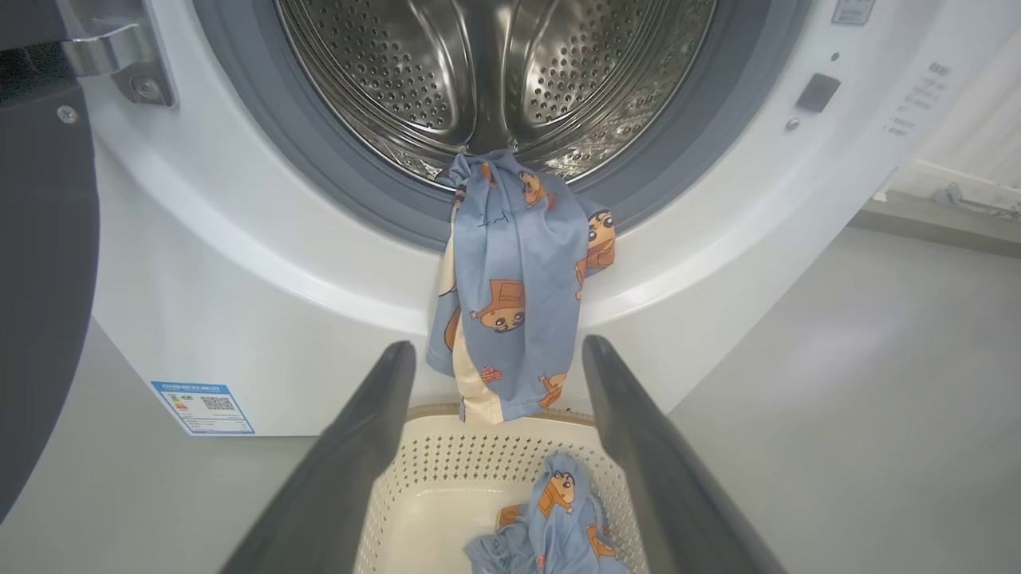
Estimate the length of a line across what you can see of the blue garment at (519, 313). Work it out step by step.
True span: about 21.7 cm
Opposite edges: (513, 417), (528, 170)
Span in pixels = sqrt((528 - 513)^2 + (417 - 170)^2) = 247 px
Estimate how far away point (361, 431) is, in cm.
7.5
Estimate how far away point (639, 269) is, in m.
0.341
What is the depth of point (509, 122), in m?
0.569
